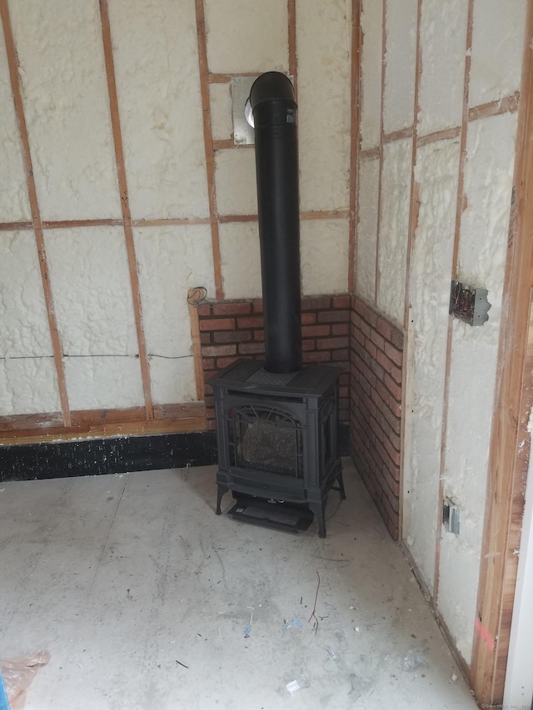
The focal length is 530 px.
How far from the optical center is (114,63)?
2980 mm

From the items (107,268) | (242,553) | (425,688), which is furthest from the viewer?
(107,268)

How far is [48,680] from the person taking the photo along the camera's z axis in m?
2.03

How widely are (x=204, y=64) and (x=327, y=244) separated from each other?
1.25 metres

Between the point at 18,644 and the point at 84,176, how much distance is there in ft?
8.08

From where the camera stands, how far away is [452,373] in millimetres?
1975

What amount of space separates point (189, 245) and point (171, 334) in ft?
1.90

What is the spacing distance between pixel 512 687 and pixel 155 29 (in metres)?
3.46

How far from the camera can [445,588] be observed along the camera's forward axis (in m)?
2.12

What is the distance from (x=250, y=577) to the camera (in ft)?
8.33

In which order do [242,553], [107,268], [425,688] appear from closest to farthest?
[425,688]
[242,553]
[107,268]

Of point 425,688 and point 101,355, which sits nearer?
point 425,688

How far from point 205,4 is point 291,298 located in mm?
1711

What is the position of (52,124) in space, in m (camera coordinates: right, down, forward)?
(-1.23, -1.33, 3.05)

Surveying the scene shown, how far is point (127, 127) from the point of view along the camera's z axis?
10.1 feet

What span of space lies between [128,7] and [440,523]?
309 centimetres

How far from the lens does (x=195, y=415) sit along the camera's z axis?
3588 millimetres

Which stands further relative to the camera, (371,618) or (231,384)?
(231,384)

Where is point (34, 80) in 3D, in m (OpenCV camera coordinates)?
(-1.31, -1.55, 2.98)

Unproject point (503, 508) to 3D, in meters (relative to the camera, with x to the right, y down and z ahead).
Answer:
(0.74, 0.48, 1.64)

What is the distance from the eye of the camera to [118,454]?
11.8 feet

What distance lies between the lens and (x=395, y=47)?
2.43 m

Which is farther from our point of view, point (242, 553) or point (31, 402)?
point (31, 402)
